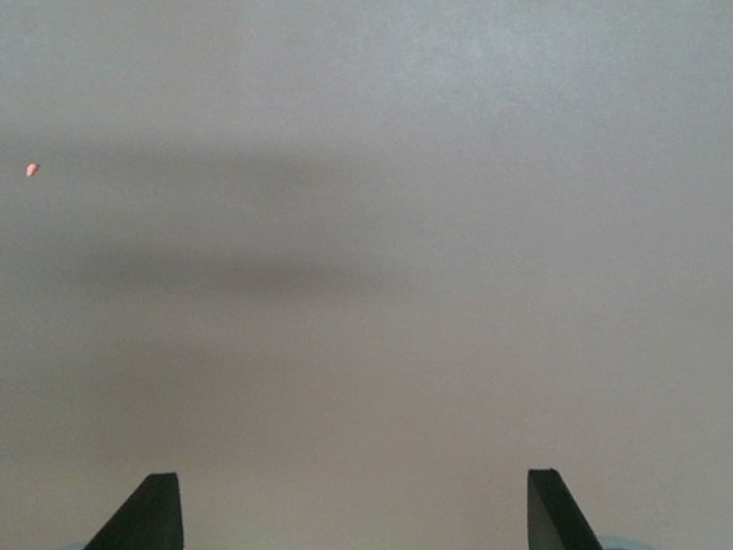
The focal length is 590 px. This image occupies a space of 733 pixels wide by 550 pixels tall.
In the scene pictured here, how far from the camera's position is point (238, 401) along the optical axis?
600 millimetres

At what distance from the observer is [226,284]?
56.4 centimetres

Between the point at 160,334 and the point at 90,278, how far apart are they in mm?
83

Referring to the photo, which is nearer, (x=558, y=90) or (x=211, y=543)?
(x=558, y=90)

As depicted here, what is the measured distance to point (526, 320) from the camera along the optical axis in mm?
568

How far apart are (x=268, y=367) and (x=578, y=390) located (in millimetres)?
311

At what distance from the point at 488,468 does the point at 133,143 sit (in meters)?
0.47

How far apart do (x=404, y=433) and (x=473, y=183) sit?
0.26 meters

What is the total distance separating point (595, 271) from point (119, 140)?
45.1 cm

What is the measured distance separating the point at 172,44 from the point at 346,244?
0.23m

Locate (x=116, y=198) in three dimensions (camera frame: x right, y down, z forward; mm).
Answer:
(-226, -69, 543)

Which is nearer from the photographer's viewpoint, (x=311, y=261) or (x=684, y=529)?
(x=311, y=261)

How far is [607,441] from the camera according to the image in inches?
23.82

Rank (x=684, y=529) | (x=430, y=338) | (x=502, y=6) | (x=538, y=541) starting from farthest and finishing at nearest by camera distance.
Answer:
(x=684, y=529), (x=430, y=338), (x=502, y=6), (x=538, y=541)

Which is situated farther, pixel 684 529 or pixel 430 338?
pixel 684 529

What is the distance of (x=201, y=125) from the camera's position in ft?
1.71

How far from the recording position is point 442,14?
0.49 metres

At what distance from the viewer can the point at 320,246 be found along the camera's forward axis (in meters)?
0.55

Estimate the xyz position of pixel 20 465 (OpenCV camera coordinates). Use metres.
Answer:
(-0.359, 0.198, 0.627)

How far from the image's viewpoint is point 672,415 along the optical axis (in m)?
0.59

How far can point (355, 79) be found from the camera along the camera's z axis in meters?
0.51

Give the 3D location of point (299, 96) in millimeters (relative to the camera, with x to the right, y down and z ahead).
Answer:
(-58, -155, 512)

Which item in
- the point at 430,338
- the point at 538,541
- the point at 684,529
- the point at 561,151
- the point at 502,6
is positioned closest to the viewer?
the point at 538,541
